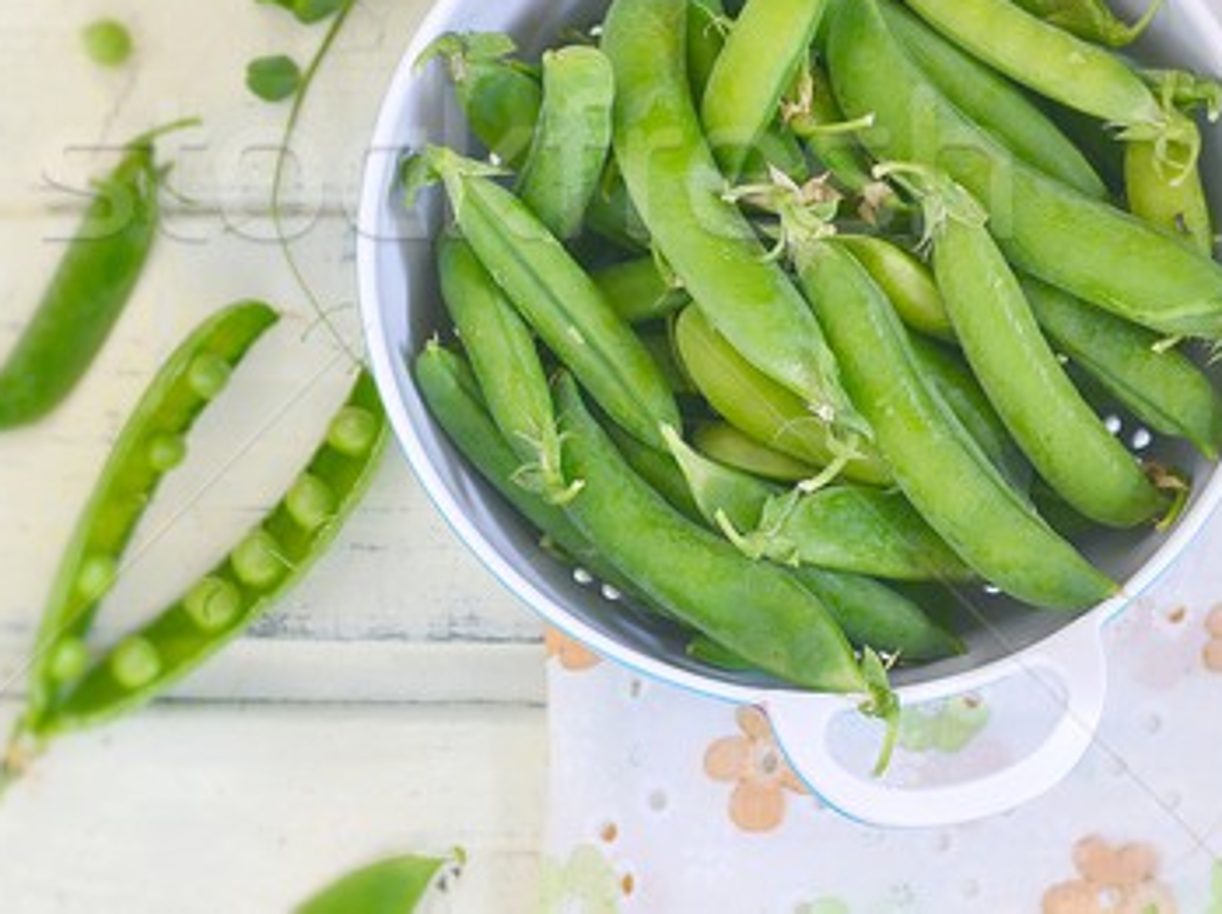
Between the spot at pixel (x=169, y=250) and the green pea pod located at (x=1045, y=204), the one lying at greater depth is the spot at pixel (x=169, y=250).
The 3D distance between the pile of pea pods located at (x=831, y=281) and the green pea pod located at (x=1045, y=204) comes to 4 centimetres.
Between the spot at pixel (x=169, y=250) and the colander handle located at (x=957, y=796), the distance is 19 centimetres.
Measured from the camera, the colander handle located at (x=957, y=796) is 59 centimetres away.
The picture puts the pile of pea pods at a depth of 59 centimetres.
